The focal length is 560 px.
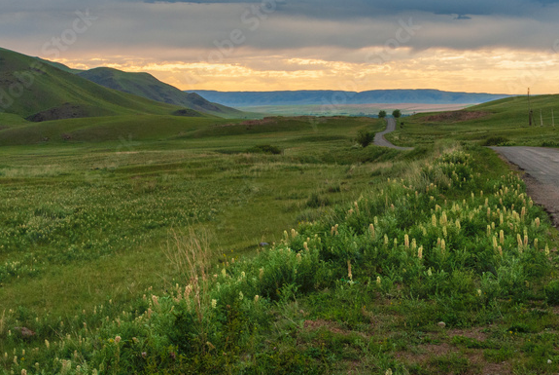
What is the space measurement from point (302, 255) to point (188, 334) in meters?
4.14

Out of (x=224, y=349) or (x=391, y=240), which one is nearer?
(x=224, y=349)

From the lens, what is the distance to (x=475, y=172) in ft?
73.5

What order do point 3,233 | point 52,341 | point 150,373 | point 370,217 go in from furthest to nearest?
point 3,233, point 370,217, point 52,341, point 150,373

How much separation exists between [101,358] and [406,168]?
25994 mm

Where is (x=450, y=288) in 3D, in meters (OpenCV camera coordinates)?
(2.62, 1.55, 8.41)

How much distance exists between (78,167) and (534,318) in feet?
175

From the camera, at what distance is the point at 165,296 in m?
8.62

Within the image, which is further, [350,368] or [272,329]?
[272,329]

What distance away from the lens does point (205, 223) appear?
22.0 meters

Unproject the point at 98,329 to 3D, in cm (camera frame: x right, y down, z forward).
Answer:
(-297, 235, 916)

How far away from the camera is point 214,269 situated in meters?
13.5

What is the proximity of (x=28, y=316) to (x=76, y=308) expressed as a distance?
0.94 m

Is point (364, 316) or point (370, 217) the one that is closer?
point (364, 316)

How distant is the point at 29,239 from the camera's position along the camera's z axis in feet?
64.4

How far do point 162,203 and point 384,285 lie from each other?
20035 millimetres

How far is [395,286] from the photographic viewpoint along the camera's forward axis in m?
8.72

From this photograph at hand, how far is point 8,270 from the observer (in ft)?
51.4

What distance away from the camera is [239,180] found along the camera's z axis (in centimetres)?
3765

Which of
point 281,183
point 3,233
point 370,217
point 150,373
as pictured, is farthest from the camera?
point 281,183

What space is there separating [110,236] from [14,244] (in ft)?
10.2

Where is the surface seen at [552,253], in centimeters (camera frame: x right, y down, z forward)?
(495, 120, 993)

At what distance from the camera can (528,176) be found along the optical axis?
23464mm
